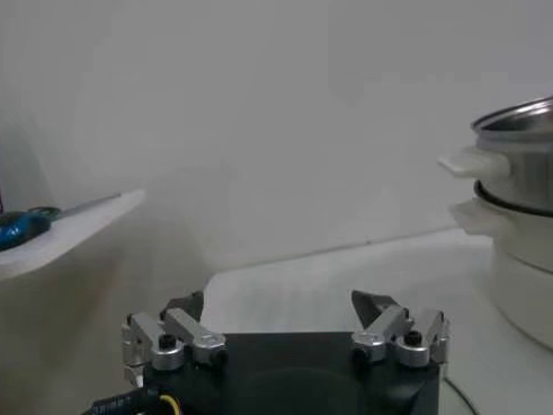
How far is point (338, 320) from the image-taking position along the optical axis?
501mm

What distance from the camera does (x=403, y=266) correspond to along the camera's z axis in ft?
1.991

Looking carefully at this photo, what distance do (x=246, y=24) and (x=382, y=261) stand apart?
18.57 inches

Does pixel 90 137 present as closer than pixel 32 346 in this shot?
Yes

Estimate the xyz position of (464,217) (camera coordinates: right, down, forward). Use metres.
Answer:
(0.201, 0.010, 0.403)

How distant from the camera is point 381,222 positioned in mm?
718

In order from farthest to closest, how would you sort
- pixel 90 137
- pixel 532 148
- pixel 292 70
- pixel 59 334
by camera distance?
1. pixel 59 334
2. pixel 90 137
3. pixel 292 70
4. pixel 532 148

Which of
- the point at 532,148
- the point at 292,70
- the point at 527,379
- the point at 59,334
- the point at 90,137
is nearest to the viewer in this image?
the point at 532,148

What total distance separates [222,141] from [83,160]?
0.945 ft

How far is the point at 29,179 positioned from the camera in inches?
29.30

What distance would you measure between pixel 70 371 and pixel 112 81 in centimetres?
69.2

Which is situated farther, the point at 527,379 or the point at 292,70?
the point at 292,70

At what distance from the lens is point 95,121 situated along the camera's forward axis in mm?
702

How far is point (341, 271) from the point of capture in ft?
2.107

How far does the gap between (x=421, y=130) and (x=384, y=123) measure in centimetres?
6.6

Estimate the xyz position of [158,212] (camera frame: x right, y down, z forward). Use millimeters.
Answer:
(-242, 10, 745)

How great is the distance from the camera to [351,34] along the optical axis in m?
0.636

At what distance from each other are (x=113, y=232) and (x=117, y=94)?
0.925 feet

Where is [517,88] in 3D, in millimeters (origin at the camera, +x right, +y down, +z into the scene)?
(406, -200, 640)

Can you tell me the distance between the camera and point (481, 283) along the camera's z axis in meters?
0.509

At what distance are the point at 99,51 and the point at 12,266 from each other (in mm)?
482

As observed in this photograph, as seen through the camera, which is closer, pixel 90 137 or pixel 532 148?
pixel 532 148

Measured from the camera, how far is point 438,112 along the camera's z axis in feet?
2.164
